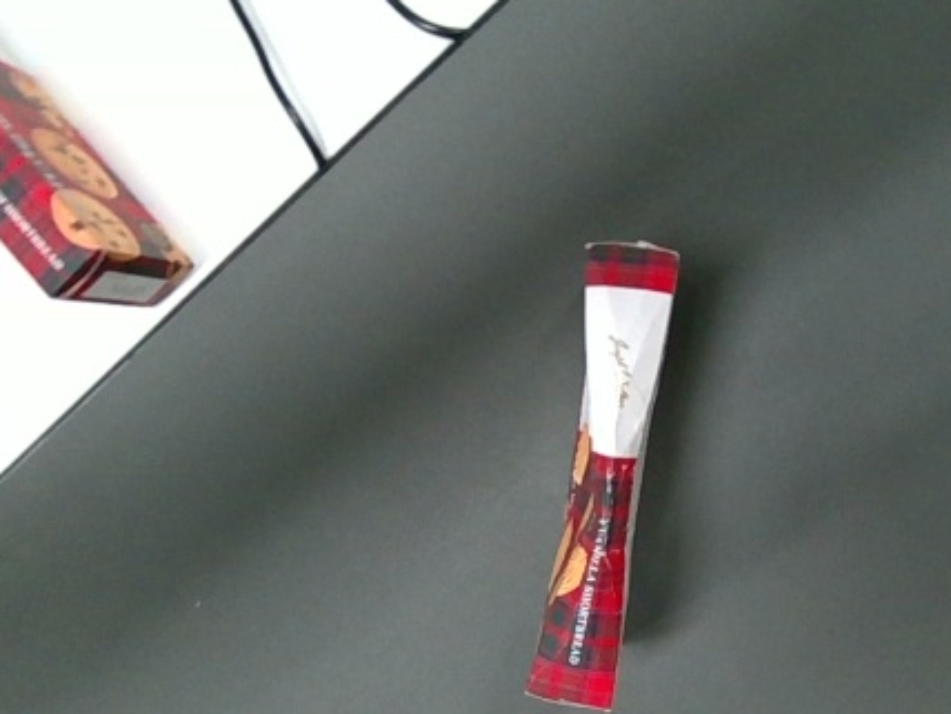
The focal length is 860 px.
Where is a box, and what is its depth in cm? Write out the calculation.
Pixel: (605, 479)
Opposite edges: (570, 704), (635, 244)
Apparent size = √((635 - 570)² + (704 - 244)²) = 465 px
Actual size ≈ 21.0 cm
Distance = focal length × actual size / apparent size = 860 × 21.0 / 465 = 38.8 cm
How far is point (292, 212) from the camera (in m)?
0.490
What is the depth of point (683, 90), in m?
0.458
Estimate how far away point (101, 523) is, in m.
0.528
